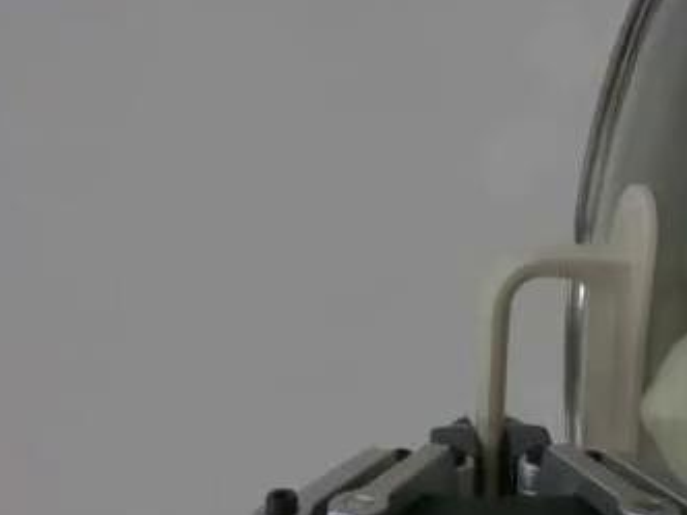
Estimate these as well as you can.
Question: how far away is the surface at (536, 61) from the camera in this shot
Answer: 18.5 in

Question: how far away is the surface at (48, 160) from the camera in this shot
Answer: 19.5 in

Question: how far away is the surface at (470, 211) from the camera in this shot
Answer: 19.0 in

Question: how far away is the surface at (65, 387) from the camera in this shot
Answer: 20.2 in

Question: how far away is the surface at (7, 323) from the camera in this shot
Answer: 20.2 in

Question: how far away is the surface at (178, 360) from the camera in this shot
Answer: 19.8 in

